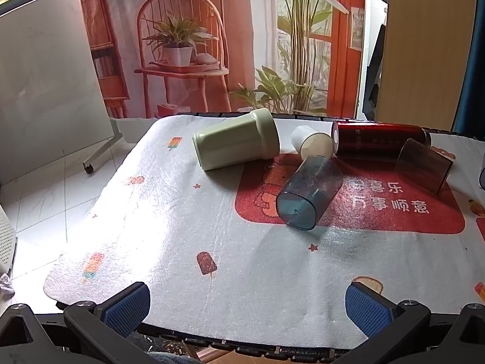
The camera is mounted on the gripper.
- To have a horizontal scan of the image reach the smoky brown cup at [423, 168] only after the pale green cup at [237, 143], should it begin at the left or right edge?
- Left
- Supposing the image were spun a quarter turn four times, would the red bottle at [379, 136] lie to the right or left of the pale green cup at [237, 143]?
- Right
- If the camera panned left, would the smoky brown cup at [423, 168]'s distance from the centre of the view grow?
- Yes
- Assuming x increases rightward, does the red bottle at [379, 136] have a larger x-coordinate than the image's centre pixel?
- Yes
